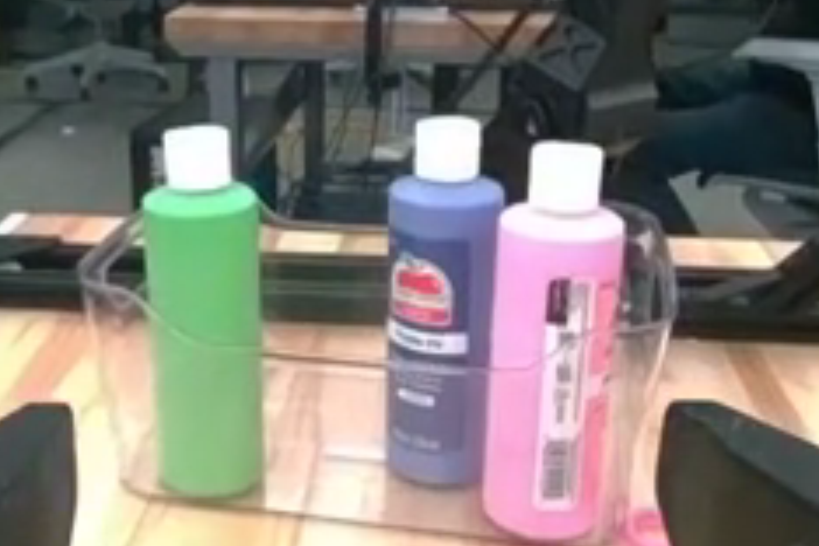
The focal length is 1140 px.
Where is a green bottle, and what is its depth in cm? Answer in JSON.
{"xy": [201, 211], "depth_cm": 46.3}
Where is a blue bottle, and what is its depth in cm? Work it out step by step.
Position in the image: (442, 211)
Edges: (446, 117), (446, 484)
Size in pixels = 484 − 117 = 367 px
Real size ≈ 15.7 cm
Distance = focal length × real size ÷ size in pixels = 1140 × 15.7 ÷ 367 = 48.8 cm
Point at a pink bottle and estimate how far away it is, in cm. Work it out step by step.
Position in the image: (561, 239)
Edges: (539, 541), (568, 146)
Size in pixels = √((568 − 539)² + (541 − 146)²) = 396 px
Real size ≈ 16.5 cm
Distance = focal length × real size ÷ size in pixels = 1140 × 16.5 ÷ 396 = 47.5 cm
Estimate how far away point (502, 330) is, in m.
0.462
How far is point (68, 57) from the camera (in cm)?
475.2
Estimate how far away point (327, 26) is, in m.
1.849
